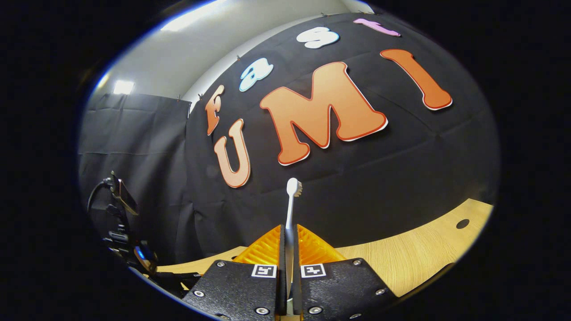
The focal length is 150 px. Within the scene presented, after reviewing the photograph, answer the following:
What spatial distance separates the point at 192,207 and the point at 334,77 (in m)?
1.124

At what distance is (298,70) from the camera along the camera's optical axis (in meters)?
0.401

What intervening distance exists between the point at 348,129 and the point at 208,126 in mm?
811

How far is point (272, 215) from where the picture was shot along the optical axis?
0.549 metres

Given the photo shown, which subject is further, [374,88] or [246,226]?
[246,226]

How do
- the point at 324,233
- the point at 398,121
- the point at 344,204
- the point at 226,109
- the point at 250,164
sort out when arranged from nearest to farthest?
the point at 398,121
the point at 344,204
the point at 324,233
the point at 250,164
the point at 226,109

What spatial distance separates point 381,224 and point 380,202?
0.075 m

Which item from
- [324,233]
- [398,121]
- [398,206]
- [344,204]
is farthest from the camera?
[324,233]

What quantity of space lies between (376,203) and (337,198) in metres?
0.112

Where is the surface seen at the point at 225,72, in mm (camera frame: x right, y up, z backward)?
(-410, 709, -674)

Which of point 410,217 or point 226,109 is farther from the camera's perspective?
point 226,109

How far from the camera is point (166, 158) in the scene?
0.790 m

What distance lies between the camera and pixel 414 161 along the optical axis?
271mm

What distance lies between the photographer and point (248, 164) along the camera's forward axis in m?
0.582

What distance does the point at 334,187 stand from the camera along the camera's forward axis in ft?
1.309

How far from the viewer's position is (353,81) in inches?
12.18

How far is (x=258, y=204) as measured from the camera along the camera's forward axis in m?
0.584

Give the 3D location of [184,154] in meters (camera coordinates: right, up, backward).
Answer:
(-0.781, 0.158, -0.907)

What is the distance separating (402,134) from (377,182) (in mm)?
152

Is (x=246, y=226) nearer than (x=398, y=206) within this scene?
No

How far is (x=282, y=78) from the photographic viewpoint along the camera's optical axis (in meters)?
0.441

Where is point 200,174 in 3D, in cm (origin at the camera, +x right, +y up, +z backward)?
(-56.4, -0.7, -83.0)

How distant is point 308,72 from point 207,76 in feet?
4.498
